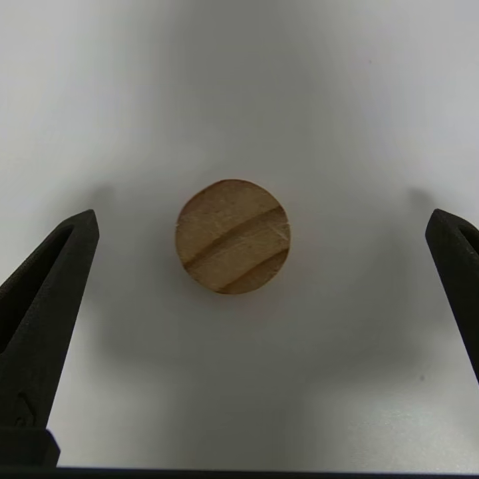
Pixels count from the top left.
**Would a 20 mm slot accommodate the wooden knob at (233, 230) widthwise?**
nope

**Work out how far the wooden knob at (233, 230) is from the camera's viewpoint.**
Approximately 12.8 cm.

